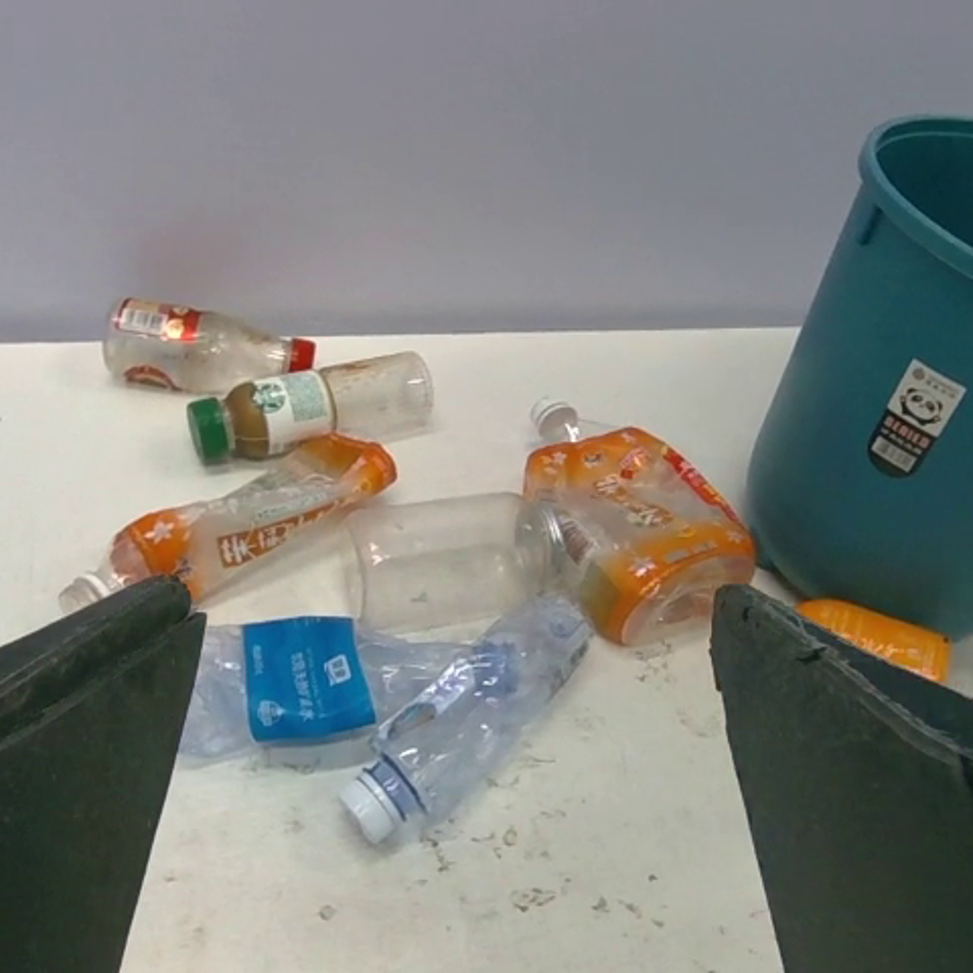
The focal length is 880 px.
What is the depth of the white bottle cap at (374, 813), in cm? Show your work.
True size ≈ 3.1 cm
Edge pixels: (352, 780), (388, 833)
Apparent size = √((388 − 352)² + (833 − 780)²) = 64 px
Distance = focal length × true size / apparent size = 880 × 3.1 / 64 = 42.6 cm
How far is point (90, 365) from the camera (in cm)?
65.9
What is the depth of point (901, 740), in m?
0.082
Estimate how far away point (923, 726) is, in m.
0.084
